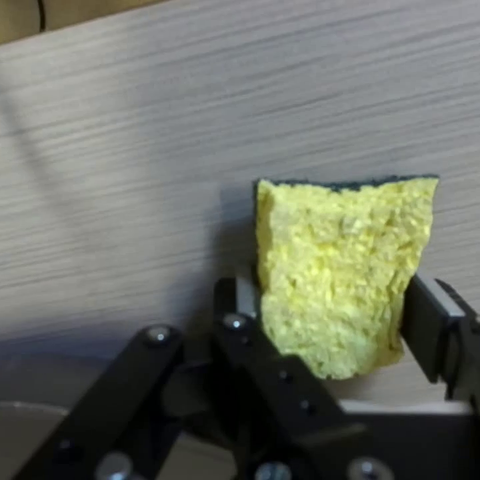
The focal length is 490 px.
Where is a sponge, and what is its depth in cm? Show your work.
Position in the image: (343, 234)
Edge pixels: (346, 184), (350, 377)
Apparent size = sqrt((350 - 346)^2 + (377 - 184)^2) = 193 px
Real size: about 6.0 cm
Distance = focal length * real size / apparent size = 490 * 6.0 / 193 = 15.2 cm
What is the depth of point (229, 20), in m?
0.132
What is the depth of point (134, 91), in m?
0.141
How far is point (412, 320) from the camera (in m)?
0.151
